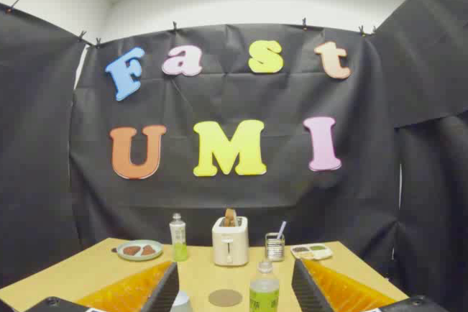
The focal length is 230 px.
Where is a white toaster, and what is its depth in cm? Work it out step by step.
Location: (230, 241)
Edges: (212, 241), (248, 241)
Apparent size = 248 - 212 = 36 px
Real size ≈ 12.6 cm
Distance from the camera = focal length * real size / apparent size = 230 * 12.6 / 36 = 80.5 cm
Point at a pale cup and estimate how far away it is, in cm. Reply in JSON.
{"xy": [182, 310], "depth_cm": 38.7}
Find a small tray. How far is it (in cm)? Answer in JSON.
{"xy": [312, 251], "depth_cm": 82.1}
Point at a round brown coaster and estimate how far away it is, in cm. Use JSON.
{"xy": [225, 297], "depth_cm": 53.8}
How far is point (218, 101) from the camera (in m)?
1.117
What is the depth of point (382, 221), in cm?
100.0
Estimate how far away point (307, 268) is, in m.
0.130
